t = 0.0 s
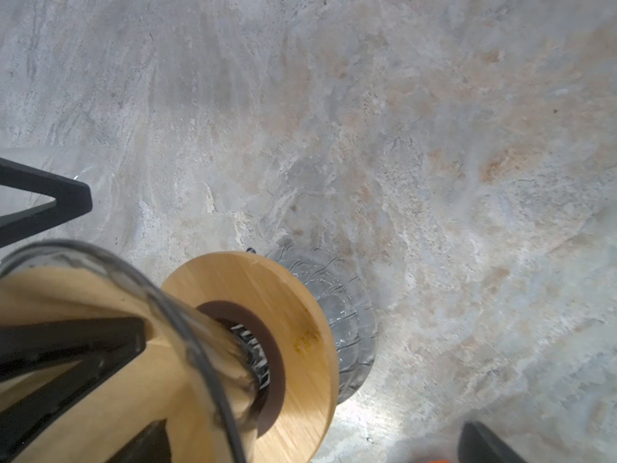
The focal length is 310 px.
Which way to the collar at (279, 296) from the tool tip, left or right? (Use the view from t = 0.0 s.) left
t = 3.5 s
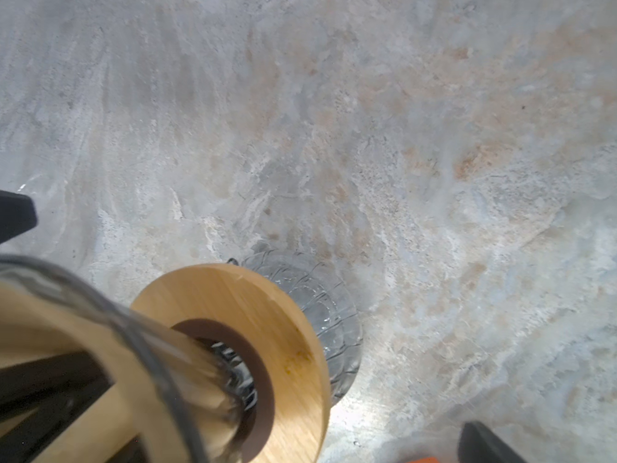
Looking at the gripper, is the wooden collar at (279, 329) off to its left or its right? left
